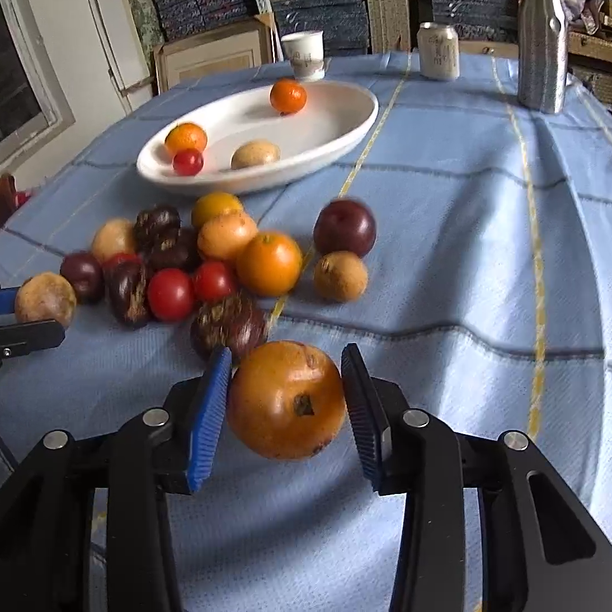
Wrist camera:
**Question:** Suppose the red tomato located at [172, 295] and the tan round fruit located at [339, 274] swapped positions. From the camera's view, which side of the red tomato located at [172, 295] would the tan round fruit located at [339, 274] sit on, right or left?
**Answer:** Left

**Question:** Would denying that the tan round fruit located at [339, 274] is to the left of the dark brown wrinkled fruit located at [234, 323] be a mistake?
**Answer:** No

